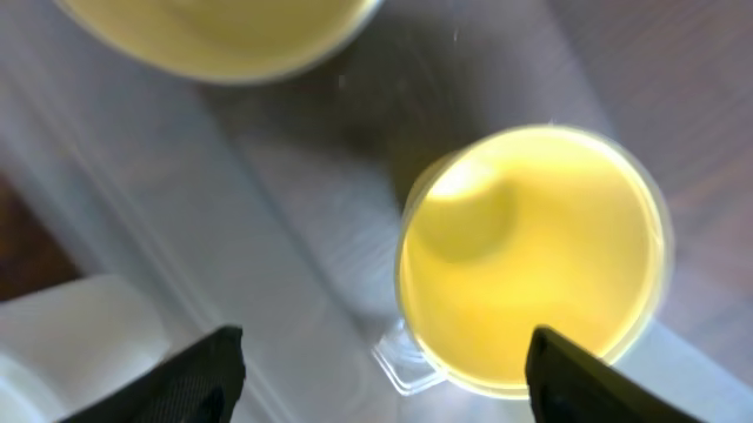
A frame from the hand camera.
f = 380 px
Do we move right or left to line up with the yellow cup at (x=534, y=248)?
A) right
B) left
-> A
how far is the yellow cup at (x=534, y=248) in front of gripper along the direction its pointing
A) 3.7 cm
B) 14.7 cm
C) 7.4 cm
-> C
